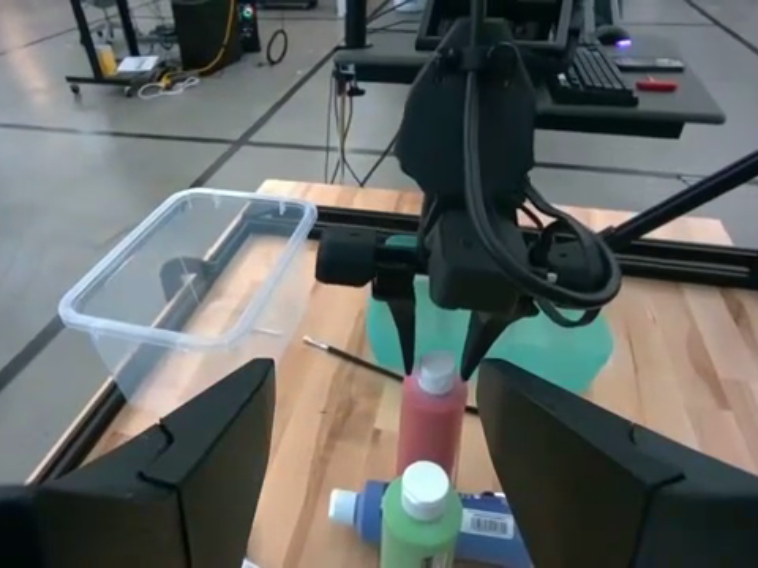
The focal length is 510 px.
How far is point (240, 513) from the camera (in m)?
0.08
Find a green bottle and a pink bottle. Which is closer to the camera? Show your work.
Green bottle: at (420, 510), depth ≈ 29.0 cm
Pink bottle: at (435, 392), depth ≈ 37.5 cm
Depths: 29.0 < 37.5
Closer: green bottle
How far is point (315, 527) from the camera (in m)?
0.45
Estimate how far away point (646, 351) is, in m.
0.59
